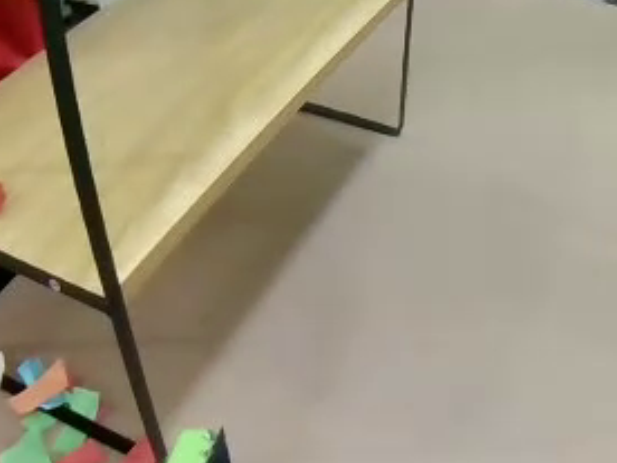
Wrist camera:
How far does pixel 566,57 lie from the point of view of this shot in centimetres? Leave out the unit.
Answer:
87.4
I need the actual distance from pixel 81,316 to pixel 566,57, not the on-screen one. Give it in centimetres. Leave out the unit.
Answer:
59.9
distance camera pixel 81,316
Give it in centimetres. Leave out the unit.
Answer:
60.2
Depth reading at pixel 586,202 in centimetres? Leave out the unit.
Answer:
68.9
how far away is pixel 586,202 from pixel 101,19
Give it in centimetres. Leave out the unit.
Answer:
44.1
